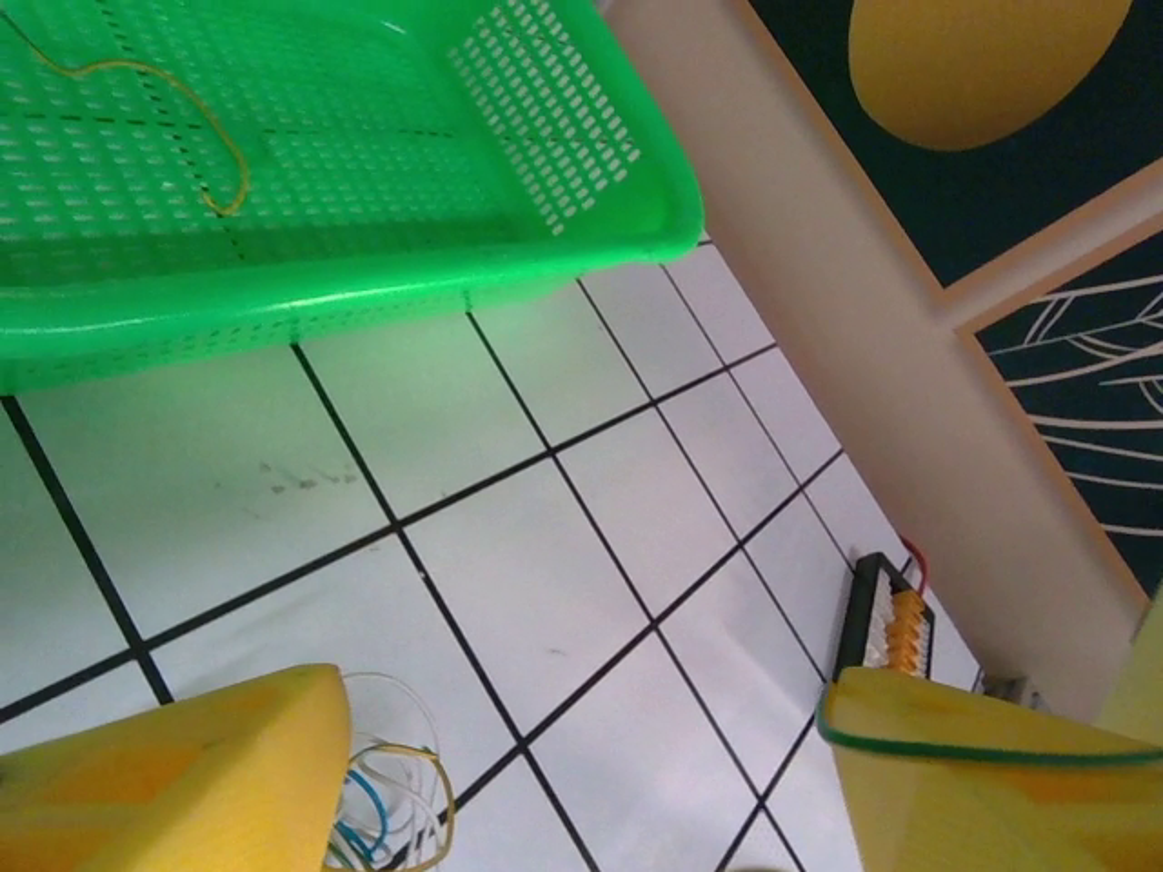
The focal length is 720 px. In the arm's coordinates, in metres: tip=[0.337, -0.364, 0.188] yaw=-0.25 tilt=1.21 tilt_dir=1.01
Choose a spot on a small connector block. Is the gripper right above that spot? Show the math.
Small connector block: pixel (891, 620)
Spot straight below the gripper: (200, 840)
Error right in the image ≈ 0.379 m
Error up in the image ≈ 0.156 m
Image right, in the arm's axes = (cos(yaw), sin(yaw)) = (cos(-0.25), sin(-0.25)) = (0.969, -0.247)
Image up, in the arm's axes = (-sin(yaw), cos(yaw)) = (0.247, 0.969)
Move = error right · image right + error up · image up = 0.379 · (0.969, -0.247) + 0.156 · (0.247, 0.969) = (0.406, 0.058) m
Goal = tip + move = (0.337, -0.364) + (0.406, 0.058) = (0.743, -0.306) m
Distance to move = √(0.406² + 0.058²) = 0.410 m
Lined up (within 0.02 m)? 0.410 ≥ 0.02, so no
